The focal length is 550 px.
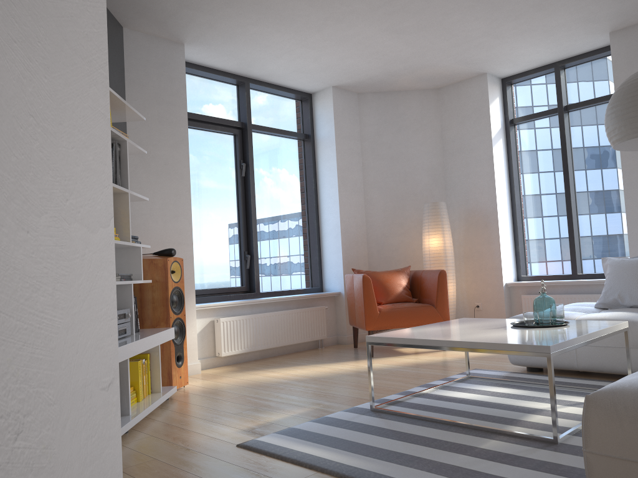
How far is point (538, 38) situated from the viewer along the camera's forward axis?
5408 millimetres

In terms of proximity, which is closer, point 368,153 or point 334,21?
point 334,21

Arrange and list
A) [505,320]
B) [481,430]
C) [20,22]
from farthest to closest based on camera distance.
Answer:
[505,320], [481,430], [20,22]

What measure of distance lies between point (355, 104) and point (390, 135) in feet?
1.87

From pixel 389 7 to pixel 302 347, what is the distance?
348cm

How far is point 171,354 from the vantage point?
4.09 m

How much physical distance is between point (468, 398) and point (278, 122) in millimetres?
4105

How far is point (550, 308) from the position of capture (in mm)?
3265

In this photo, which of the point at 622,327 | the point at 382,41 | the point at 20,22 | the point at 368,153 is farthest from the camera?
the point at 368,153

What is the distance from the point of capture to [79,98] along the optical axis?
13.9 inches

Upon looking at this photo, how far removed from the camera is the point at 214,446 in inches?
108

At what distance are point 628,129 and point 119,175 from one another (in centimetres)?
305

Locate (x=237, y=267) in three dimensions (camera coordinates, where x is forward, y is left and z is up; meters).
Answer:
(5.86, 0.87, -0.31)

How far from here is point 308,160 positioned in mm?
6661

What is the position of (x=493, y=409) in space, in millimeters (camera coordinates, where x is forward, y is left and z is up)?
(3084, -972, -954)

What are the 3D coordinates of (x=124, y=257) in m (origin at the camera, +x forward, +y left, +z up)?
(3.83, 1.34, -0.13)

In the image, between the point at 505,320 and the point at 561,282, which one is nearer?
the point at 505,320

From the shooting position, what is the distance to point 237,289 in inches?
228

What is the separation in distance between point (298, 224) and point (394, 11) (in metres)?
2.70

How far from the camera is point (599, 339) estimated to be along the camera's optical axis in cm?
290

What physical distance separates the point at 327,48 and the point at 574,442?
13.6ft

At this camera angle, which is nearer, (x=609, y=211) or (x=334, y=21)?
(x=334, y=21)

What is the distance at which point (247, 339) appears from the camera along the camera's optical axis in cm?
535
